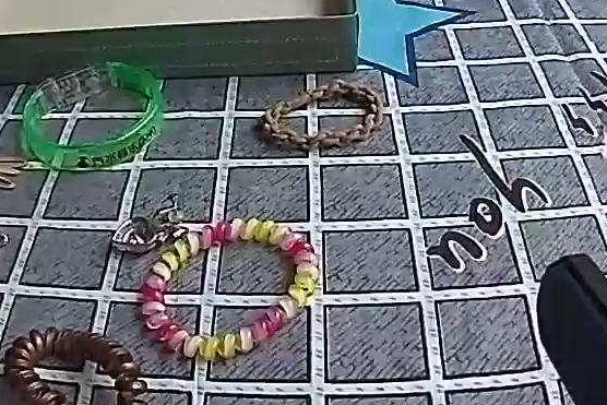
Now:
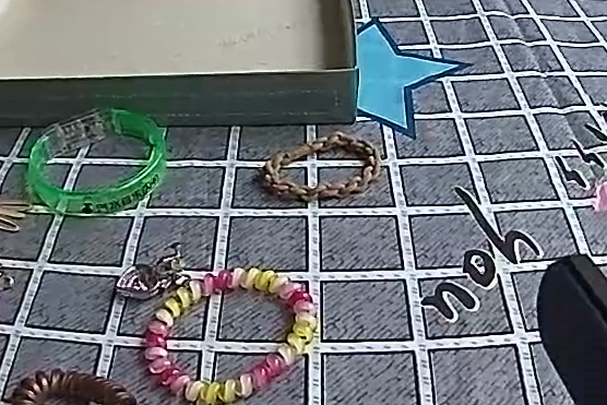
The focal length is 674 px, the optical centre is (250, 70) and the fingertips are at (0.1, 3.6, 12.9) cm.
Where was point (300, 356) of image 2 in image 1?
[302, 309]
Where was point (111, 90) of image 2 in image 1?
[107, 42]
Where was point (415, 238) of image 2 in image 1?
[419, 186]
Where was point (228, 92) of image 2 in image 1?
[226, 42]
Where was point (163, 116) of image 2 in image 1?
[160, 68]
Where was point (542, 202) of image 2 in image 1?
[549, 149]
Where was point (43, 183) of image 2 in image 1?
[38, 139]
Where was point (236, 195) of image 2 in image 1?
[235, 146]
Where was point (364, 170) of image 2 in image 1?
[365, 118]
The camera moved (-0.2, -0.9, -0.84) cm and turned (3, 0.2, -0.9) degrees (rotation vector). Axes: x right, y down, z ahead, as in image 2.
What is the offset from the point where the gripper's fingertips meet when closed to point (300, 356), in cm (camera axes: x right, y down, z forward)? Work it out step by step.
Match in image 1: (302, 309)
Lens distortion: too large to triangulate
Depth ≈ 25.1 cm
Right of the camera ≈ 2.0 cm
Down from the camera ≈ 11.4 cm
From the fingertips = (right, down, depth) - fingertips = (2.0, 11.4, 25.1) - (0.1, 3.6, 12.9) = (1.9, 7.8, 12.2) cm
If I closed now, would that point be between the fingertips? no
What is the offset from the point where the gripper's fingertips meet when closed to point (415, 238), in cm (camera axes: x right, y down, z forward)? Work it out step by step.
Match in image 1: (419, 186)
Lens distortion: too large to triangulate
Depth ≈ 30.1 cm
Right of the camera ≈ 7.7 cm
Down from the camera ≈ 7.8 cm
From the fingertips = (right, down, depth) - fingertips = (7.7, 7.8, 30.1) - (0.1, 3.6, 12.9) = (7.6, 4.2, 17.2) cm
If I closed now, would that point be between the fingertips? no
